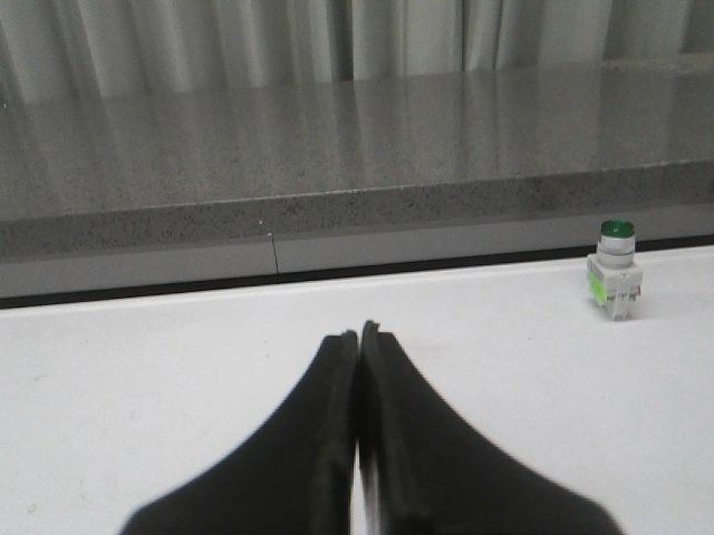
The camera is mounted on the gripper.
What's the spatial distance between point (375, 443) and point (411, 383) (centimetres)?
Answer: 1.2 centimetres.
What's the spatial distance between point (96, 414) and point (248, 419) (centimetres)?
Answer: 11.3 centimetres.
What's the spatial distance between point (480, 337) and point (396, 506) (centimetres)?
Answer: 40.0 centimetres.
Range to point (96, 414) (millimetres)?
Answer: 397 millimetres.
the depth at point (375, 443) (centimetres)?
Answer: 8.9 centimetres.
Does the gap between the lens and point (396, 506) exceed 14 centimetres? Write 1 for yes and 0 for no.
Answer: 0
